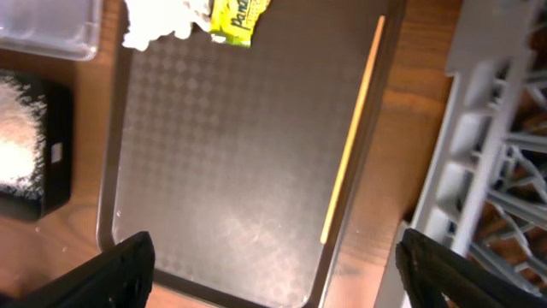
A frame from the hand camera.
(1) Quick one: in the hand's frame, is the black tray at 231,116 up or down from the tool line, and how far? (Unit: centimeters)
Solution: down by 2.3 centimeters
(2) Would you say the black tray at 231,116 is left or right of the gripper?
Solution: left
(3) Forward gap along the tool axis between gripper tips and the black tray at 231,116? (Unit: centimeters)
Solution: 23.3 centimeters
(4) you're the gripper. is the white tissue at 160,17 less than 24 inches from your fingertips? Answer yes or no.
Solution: yes
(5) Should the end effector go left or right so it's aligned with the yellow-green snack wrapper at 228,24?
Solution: left
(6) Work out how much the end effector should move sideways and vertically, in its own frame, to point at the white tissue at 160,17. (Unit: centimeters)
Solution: left by 11.8 centimeters; up by 8.0 centimeters
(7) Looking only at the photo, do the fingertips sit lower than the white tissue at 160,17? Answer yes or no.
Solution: yes
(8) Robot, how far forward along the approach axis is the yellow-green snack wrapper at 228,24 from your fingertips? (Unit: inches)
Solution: 9.7 inches
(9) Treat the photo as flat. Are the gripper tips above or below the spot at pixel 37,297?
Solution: above
